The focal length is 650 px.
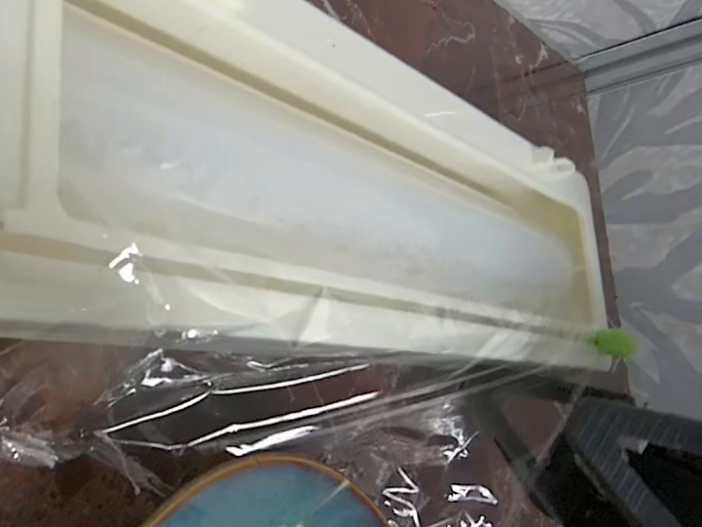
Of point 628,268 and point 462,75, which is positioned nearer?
point 462,75

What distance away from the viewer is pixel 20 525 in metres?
0.170

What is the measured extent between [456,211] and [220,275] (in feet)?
0.481

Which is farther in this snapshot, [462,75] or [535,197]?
[462,75]

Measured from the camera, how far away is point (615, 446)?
27.0 centimetres

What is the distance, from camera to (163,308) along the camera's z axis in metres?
0.128

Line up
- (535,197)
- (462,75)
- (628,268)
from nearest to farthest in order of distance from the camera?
1. (535,197)
2. (462,75)
3. (628,268)

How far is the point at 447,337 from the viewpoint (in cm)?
23.6

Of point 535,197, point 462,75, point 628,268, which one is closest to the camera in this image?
point 535,197

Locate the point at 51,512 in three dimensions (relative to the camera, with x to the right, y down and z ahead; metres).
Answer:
(-0.087, 0.070, 0.179)

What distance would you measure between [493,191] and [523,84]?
0.322 meters

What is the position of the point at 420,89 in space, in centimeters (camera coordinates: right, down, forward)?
(2.0, -5.6, 24.5)

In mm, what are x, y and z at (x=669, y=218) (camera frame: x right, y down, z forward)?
(296, -44, 805)

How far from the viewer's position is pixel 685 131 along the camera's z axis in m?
0.802

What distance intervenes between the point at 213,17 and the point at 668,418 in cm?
20.5

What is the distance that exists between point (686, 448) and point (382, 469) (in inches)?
4.81

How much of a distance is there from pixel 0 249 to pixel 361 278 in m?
0.113

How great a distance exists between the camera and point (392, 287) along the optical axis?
0.209 metres

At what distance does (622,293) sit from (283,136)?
26.97 inches

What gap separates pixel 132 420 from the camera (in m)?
0.210

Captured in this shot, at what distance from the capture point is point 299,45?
18.6 cm

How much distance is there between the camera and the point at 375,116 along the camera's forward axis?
0.734 feet
